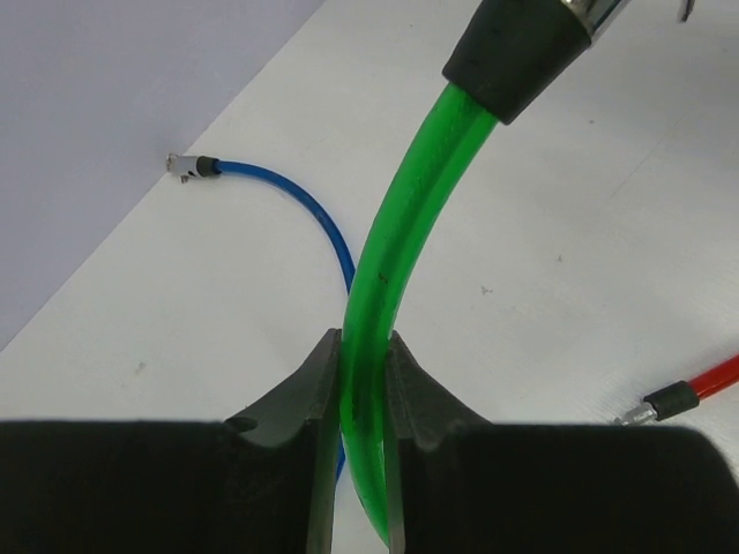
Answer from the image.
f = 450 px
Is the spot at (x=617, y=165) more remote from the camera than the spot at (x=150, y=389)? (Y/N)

N.

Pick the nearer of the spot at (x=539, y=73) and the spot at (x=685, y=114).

The spot at (x=539, y=73).

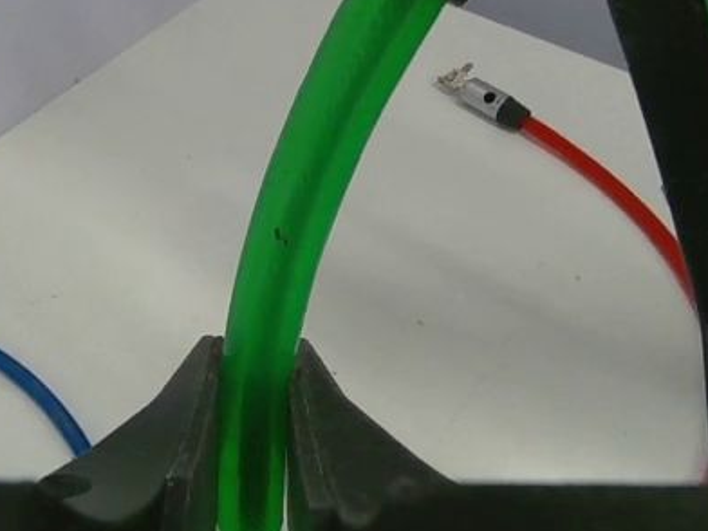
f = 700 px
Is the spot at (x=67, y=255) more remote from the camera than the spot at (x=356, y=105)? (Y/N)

Y.

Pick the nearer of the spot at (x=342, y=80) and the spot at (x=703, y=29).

The spot at (x=342, y=80).

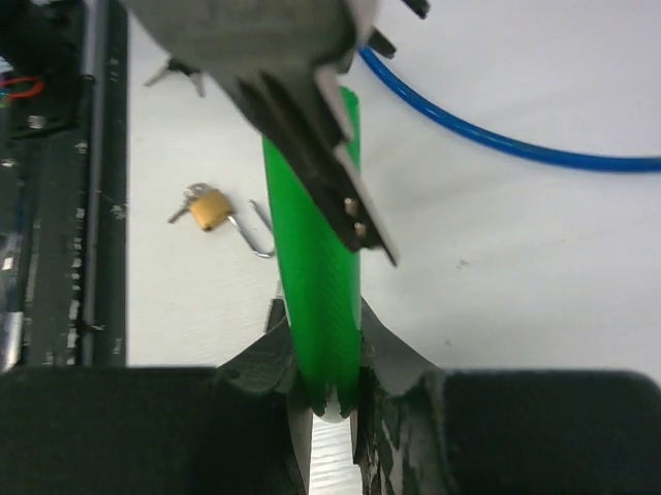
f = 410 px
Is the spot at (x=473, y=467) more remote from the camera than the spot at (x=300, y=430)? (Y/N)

N.

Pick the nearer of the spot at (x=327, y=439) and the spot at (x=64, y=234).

The spot at (x=327, y=439).

